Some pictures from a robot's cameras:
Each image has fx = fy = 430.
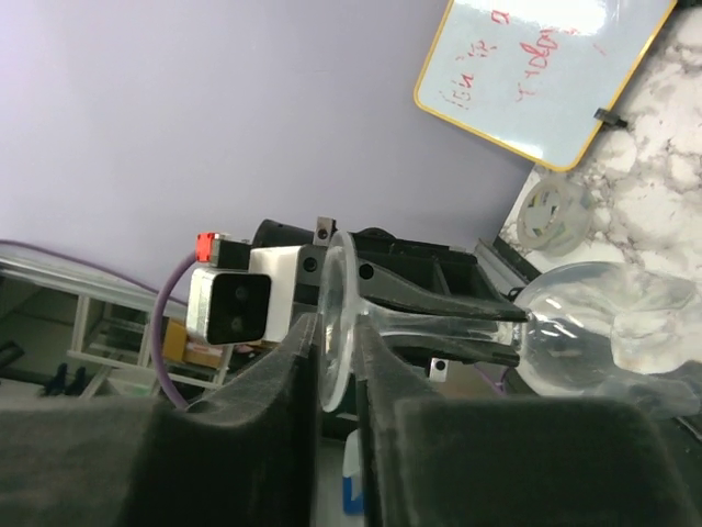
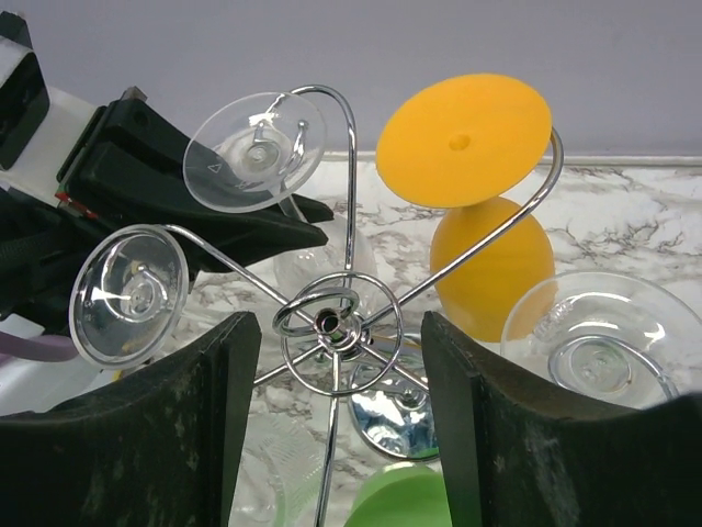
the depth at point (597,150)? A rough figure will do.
532 mm
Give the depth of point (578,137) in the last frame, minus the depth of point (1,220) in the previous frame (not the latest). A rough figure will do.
-222 mm
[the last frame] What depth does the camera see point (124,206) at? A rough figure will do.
209 mm
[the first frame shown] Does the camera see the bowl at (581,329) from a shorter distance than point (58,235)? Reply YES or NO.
YES
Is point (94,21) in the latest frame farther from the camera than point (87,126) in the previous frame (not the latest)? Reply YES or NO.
NO
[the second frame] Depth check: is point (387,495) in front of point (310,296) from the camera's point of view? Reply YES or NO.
YES
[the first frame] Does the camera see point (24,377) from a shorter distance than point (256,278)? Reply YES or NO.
NO
